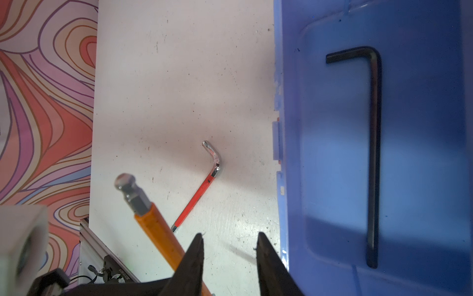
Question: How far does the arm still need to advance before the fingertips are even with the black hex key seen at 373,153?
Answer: 78 millimeters

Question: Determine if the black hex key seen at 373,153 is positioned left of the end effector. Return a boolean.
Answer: false

